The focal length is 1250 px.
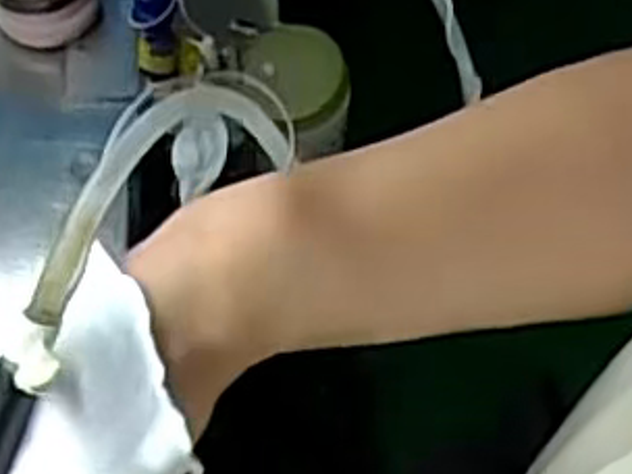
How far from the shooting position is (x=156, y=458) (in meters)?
0.262

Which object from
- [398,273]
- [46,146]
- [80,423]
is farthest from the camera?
[46,146]

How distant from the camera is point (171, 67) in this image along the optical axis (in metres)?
0.799

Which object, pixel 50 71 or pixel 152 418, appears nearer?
pixel 152 418

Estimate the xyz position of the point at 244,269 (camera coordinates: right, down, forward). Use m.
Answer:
(-0.017, 0.007, 0.292)

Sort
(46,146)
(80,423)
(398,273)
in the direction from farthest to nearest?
(46,146) > (398,273) > (80,423)

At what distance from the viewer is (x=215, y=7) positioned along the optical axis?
122.5 cm

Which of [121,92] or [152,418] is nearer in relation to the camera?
[152,418]

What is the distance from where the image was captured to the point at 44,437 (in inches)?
10.34

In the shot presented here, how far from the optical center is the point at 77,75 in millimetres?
832

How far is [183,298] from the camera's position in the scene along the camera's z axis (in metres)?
0.287

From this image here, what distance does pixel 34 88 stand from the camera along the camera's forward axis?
0.846 m

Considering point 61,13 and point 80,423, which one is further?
point 61,13

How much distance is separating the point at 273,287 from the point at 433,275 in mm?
47

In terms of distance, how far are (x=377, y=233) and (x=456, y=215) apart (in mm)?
26

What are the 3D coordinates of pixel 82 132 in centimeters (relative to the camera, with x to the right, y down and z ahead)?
(-15.0, -6.7, 80.4)

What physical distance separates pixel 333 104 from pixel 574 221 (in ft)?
1.811

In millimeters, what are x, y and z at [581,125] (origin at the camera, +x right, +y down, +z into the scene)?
(76, -32, 353)

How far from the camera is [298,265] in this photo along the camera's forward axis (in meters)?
0.298

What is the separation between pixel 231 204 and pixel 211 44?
1.974 feet

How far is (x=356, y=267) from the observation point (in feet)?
1.005

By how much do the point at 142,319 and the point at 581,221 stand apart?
0.124 metres

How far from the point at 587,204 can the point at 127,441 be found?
5.63 inches
